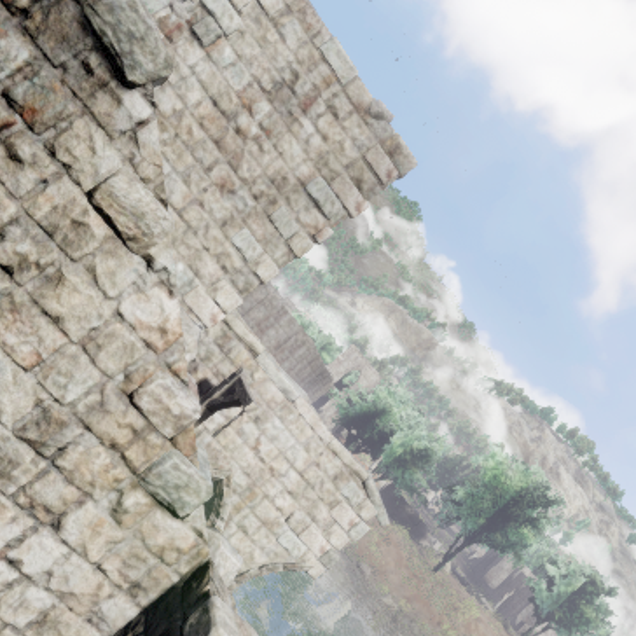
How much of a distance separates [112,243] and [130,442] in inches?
78.4

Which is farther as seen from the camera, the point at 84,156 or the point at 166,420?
the point at 166,420

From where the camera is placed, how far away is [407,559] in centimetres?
4319

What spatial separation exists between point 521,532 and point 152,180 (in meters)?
49.0

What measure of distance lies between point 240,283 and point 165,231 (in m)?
4.98

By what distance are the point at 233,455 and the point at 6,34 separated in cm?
880

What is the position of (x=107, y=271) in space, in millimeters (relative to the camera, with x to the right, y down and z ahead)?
(-1925, -427, 5271)

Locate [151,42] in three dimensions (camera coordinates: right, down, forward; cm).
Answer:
(-141, -235, 488)

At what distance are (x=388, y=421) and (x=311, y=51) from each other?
1793 inches

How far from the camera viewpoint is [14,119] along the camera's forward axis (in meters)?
4.78

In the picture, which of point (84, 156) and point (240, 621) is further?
point (240, 621)

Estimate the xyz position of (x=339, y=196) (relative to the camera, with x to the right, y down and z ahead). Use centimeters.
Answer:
(43, -225, 1038)

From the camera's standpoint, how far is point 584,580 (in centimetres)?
4802

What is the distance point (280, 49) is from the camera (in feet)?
32.7

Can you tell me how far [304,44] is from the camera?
10.0 meters

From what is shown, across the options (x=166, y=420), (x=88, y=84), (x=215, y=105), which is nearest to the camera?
(x=88, y=84)

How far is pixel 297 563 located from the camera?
12243 millimetres

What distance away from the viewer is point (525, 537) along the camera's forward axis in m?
46.3

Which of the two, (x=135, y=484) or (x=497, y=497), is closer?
(x=135, y=484)

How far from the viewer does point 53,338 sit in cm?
526

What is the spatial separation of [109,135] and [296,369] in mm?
36463

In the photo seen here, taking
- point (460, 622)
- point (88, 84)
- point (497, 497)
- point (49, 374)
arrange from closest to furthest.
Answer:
point (88, 84)
point (49, 374)
point (460, 622)
point (497, 497)

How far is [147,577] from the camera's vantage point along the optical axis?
6120 millimetres
